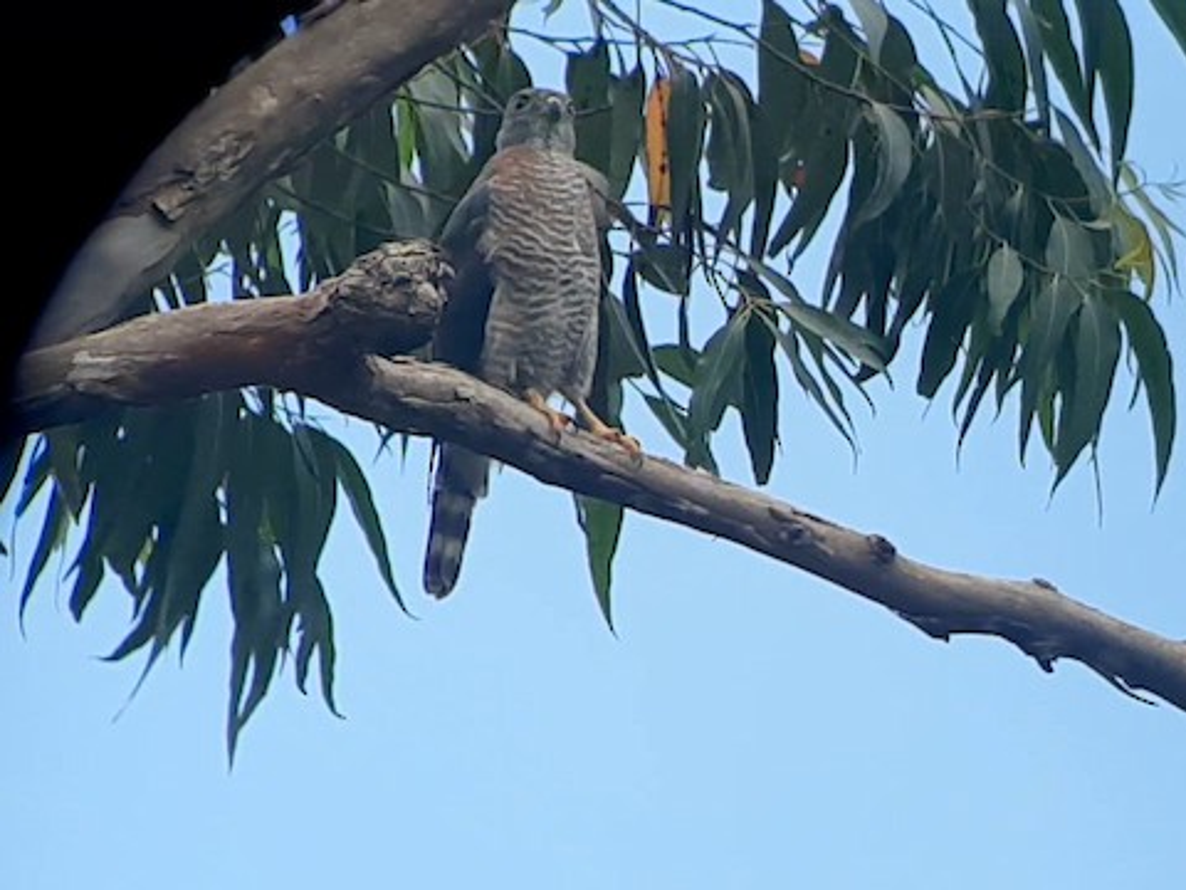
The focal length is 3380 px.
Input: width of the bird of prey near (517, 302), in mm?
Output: 124 millimetres
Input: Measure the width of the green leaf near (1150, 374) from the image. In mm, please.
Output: 27 millimetres
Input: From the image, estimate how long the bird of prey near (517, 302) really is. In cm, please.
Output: 43.3 centimetres
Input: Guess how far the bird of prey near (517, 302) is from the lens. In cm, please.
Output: 289.4 centimetres
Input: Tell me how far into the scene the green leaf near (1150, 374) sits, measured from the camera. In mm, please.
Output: 2565 millimetres
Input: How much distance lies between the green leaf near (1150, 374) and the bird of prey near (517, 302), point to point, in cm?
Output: 60.8 centimetres
